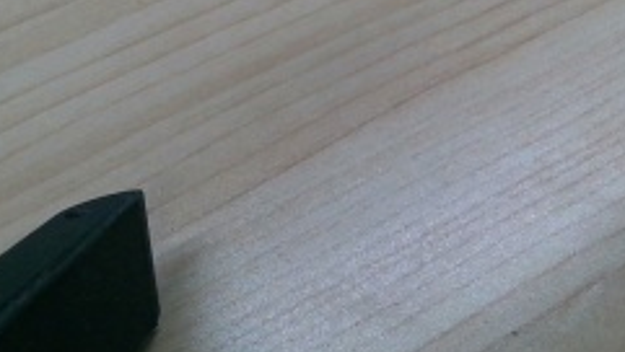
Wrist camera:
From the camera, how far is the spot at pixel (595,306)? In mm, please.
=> 121 mm
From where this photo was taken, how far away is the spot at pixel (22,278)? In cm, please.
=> 7.1 cm
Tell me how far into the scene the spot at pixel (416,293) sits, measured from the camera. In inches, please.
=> 5.0 in
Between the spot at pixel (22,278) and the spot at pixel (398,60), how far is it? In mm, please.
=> 115 mm
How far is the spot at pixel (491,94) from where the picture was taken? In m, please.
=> 0.150 m
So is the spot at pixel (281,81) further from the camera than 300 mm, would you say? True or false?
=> False
